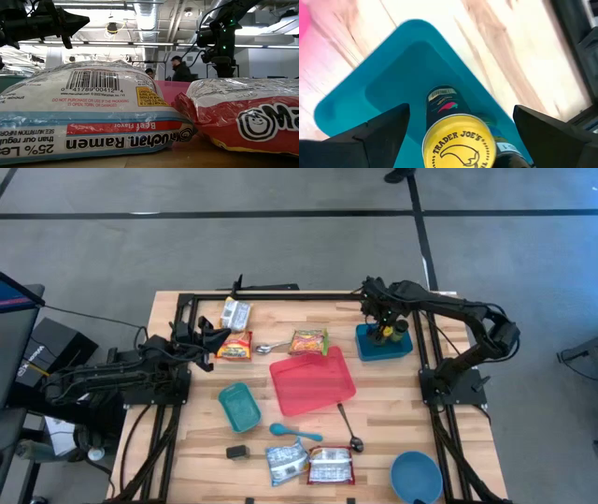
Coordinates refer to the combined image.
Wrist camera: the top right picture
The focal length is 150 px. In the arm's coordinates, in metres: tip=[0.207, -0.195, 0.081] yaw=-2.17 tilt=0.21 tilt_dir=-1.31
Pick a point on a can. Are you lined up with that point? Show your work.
Can: pixel (458, 139)
Where the gripper would land: (463, 110)
Offset right in the picture ~ -0.007 m
Offset up in the picture ~ -0.013 m
Picture right, in the arm's axes = (cos(yaw), sin(yaw)) = (cos(-2.17), sin(-2.17)) = (-0.564, -0.826)
Picture up, in the arm's axes = (-sin(yaw), cos(yaw)) = (0.826, -0.564)
Move = offset right * picture right + offset up * picture up = -0.007 * (-0.564, -0.826) + (-0.013) * (0.826, -0.564) = (-0.007, 0.013) m
New position = tip + move = (0.207, -0.195) + (-0.007, 0.013) = (0.200, -0.182) m
Length of the move = sqrt((-0.007)**2 + 0.013**2) = 0.015 m
Lined up (within 0.02 m)? 0.015 < 0.02, so yes
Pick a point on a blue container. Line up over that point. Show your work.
Blue container: pixel (387, 80)
Where the gripper would land: (463, 110)
Offset right in the picture ~ -0.074 m
Offset up in the picture ~ 0.007 m
Picture right, in the arm's axes = (cos(yaw), sin(yaw)) = (cos(-2.17), sin(-2.17)) = (-0.564, -0.826)
Picture up, in the arm's axes = (-sin(yaw), cos(yaw)) = (0.826, -0.564)
Move = offset right * picture right + offset up * picture up = -0.074 * (-0.564, -0.826) + 0.007 * (0.826, -0.564) = (0.048, 0.057) m
New position = tip + move = (0.207, -0.195) + (0.048, 0.057) = (0.255, -0.138) m
Length of the move = sqrt(0.048**2 + 0.057**2) = 0.075 m
Lined up before moving (within 0.02 m)? 0.075 >= 0.02, so no
